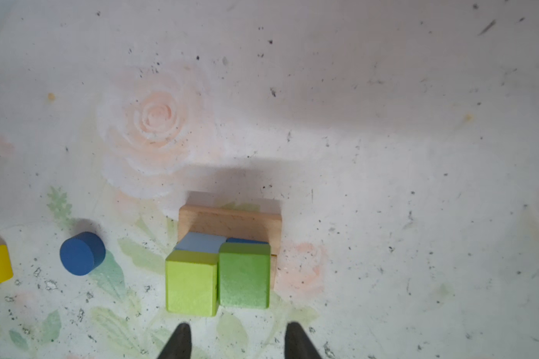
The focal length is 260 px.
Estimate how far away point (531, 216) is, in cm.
17.3
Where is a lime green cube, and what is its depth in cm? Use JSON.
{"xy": [189, 266], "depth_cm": 14.7}
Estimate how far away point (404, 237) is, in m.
0.186
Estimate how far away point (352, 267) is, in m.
0.194
